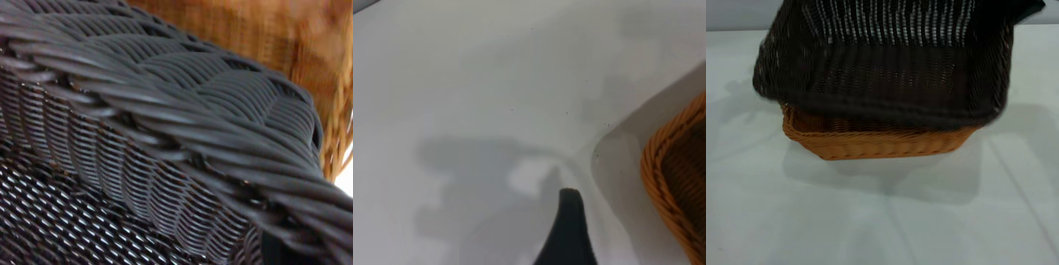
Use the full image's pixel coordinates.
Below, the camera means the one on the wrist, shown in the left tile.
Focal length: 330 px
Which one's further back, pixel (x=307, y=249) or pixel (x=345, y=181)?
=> Pixel (x=345, y=181).
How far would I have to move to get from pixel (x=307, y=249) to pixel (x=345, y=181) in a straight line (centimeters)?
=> 23.4 cm.
